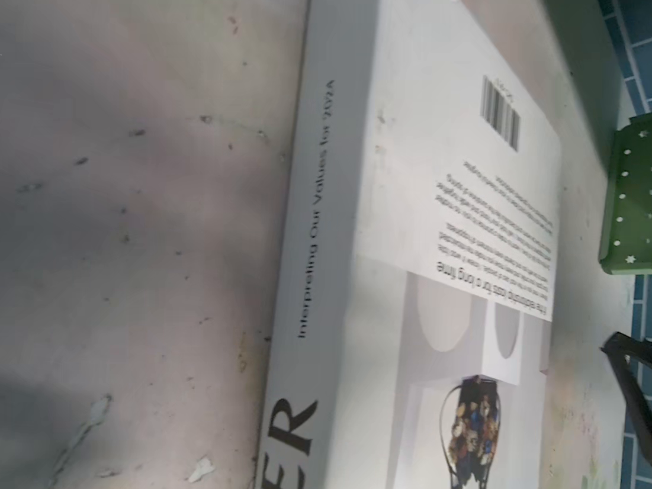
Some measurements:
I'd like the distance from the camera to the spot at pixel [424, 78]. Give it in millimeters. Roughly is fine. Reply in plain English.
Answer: The spot at pixel [424, 78] sits 153 mm from the camera.
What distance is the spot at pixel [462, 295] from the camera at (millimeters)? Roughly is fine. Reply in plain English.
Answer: In camera coordinates, the spot at pixel [462, 295] has a depth of 160 mm.
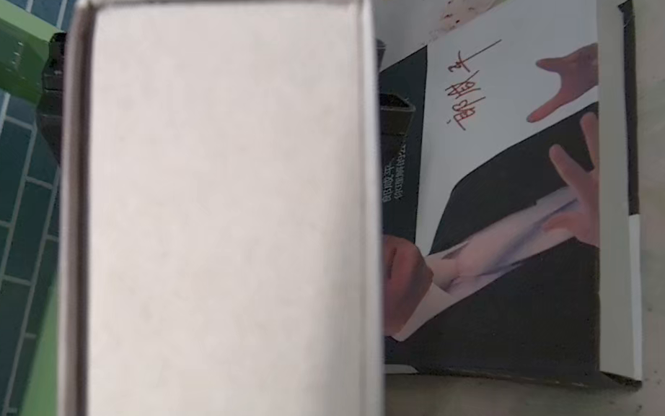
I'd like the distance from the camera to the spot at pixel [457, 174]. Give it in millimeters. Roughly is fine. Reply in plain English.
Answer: The spot at pixel [457, 174] sits 274 mm from the camera.
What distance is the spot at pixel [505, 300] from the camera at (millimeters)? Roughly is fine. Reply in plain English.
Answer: In camera coordinates, the spot at pixel [505, 300] has a depth of 233 mm.
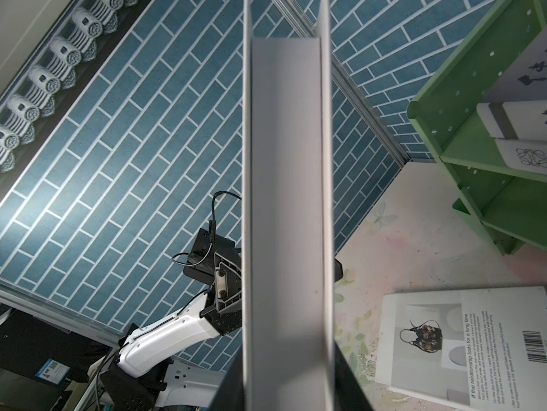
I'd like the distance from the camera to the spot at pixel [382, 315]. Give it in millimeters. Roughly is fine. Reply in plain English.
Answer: The spot at pixel [382, 315] sits 493 mm from the camera.
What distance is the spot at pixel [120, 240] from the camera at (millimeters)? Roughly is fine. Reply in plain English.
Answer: In camera coordinates, the spot at pixel [120, 240] has a depth of 679 mm.
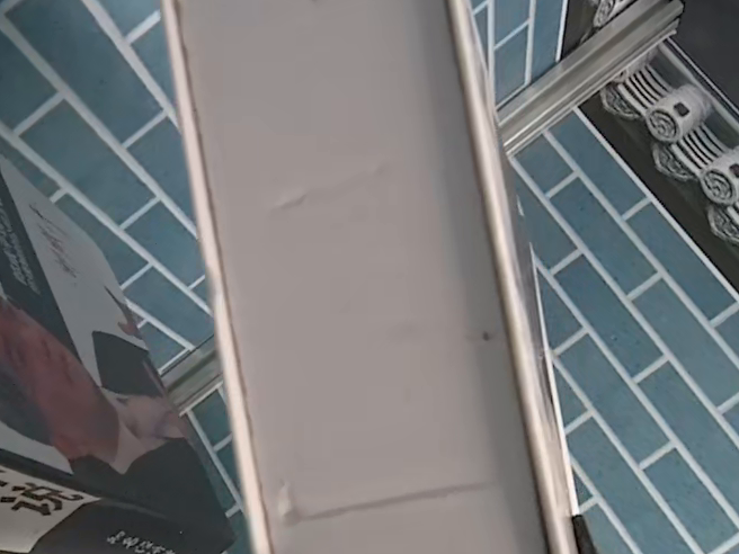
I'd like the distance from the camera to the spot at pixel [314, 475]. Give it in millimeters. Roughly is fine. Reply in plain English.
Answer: The spot at pixel [314, 475] sits 100 mm from the camera.
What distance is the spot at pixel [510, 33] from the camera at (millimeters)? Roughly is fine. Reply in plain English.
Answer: In camera coordinates, the spot at pixel [510, 33] has a depth of 708 mm.
